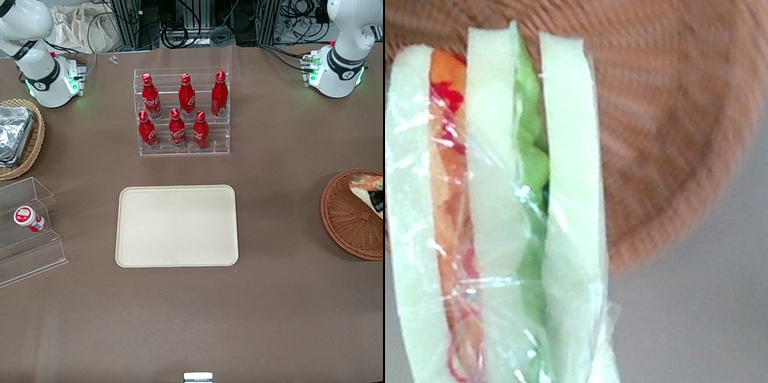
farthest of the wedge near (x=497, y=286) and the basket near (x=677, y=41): The basket
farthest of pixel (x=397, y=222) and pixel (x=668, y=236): Pixel (x=668, y=236)
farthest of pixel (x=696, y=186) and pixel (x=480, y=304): Pixel (x=696, y=186)
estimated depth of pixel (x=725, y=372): 45.2cm
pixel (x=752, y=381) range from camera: 45.3cm
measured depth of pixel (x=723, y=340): 43.7cm
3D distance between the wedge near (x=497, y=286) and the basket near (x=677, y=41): 24.8cm
